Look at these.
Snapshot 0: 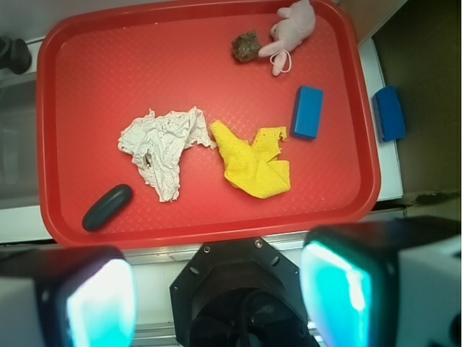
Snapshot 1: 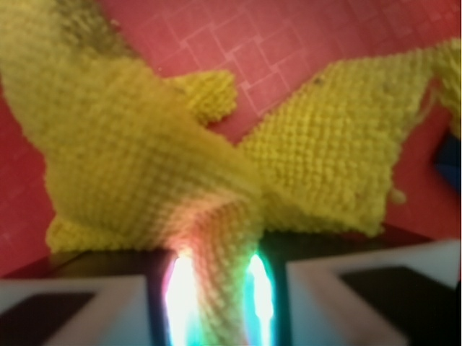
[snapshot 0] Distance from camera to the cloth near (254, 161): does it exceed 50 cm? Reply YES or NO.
NO
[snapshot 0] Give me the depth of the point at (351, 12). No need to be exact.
29 cm
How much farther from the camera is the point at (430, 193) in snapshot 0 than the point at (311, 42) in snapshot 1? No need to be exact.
20 cm
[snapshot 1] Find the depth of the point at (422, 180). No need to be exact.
8 cm
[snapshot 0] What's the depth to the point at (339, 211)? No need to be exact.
29 cm
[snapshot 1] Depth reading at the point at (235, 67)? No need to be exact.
7 cm
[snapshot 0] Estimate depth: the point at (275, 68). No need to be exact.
30 cm
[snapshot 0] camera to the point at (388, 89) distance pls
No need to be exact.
30 cm
